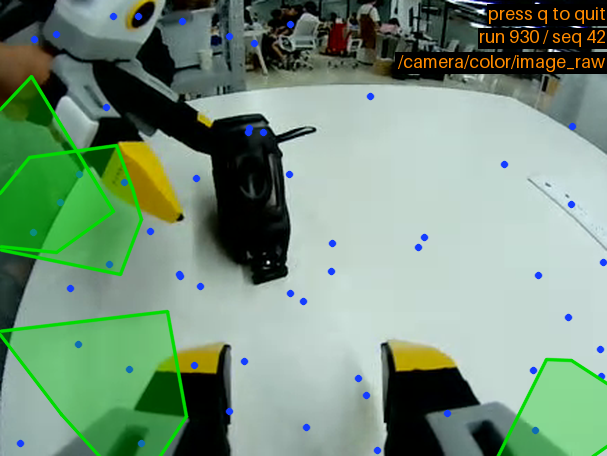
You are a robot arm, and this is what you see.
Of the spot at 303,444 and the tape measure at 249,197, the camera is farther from the tape measure at 249,197.
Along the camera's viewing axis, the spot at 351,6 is 184.6 inches out.
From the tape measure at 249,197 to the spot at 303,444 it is 5.6 inches.
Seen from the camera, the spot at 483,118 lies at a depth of 20.3 inches.
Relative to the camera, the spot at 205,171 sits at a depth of 11.9 inches.
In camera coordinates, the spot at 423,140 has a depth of 15.0 inches.
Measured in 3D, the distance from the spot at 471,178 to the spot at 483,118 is 13.1 inches.
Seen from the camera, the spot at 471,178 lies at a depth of 12.0 inches.
